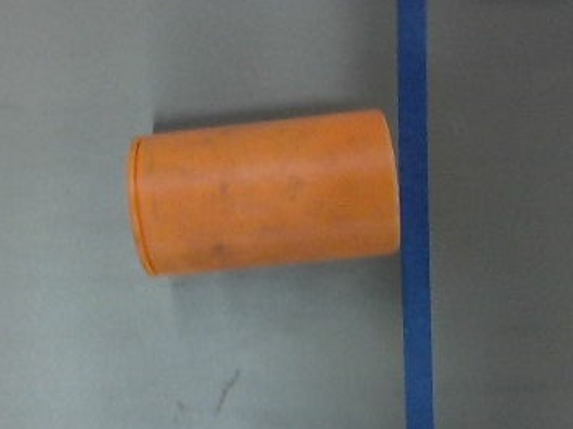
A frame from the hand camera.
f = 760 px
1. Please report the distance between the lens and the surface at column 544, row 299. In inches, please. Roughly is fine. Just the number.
11
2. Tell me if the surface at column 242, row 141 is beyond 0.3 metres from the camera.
Nope.
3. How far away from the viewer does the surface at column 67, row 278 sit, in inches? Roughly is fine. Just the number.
11
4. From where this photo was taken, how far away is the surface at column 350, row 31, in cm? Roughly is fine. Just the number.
26
